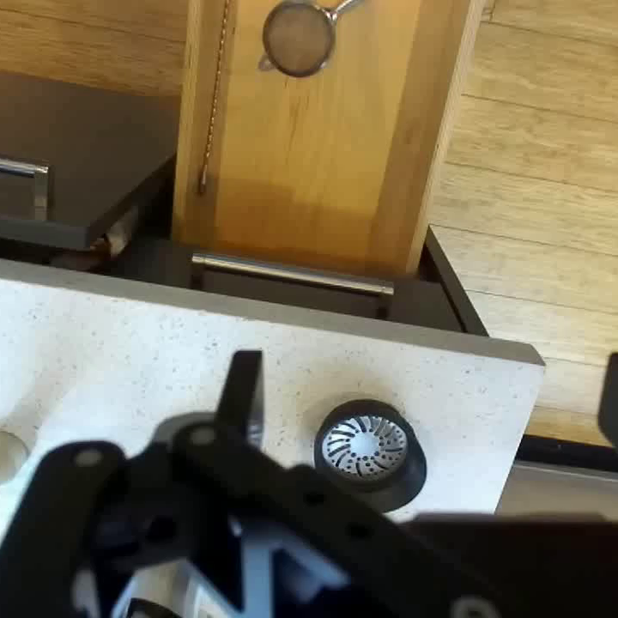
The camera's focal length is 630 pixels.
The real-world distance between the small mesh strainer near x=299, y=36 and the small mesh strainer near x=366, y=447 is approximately 442 millimetres.
